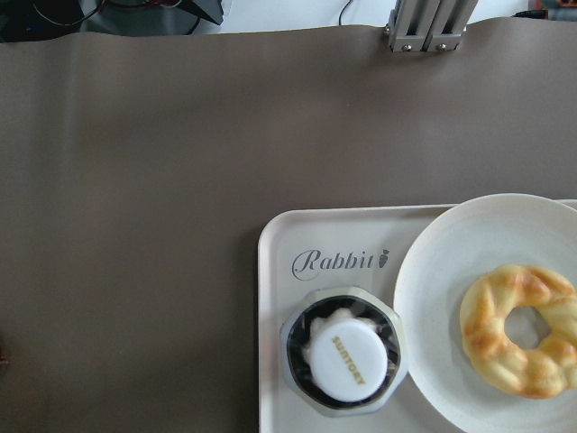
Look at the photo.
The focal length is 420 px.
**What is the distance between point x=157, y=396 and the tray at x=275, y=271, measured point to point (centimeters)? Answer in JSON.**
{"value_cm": 15.0}

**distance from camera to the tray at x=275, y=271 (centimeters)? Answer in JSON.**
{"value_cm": 37.7}

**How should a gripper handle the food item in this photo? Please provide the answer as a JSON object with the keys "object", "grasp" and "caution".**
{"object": "golden-brown ring-shaped food item", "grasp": "hold gently by opposite outer sides, or by one side of the ring through the central hole", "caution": "use light force, as it may be soft or easily deformed"}

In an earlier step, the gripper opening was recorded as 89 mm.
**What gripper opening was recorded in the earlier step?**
89 mm

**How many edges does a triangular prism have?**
Nine edges.

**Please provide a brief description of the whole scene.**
A pale tray printed with the word "Rabbit" rests on a brownish-grey surface. On it are a container with a white cap marked "SUNTORY" and a white plate holding a golden-brown, ring-shaped food item. Metallic parts and dark cables are visible along the top edge of the photo.

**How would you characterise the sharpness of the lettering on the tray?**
Legible, though slightly soft.

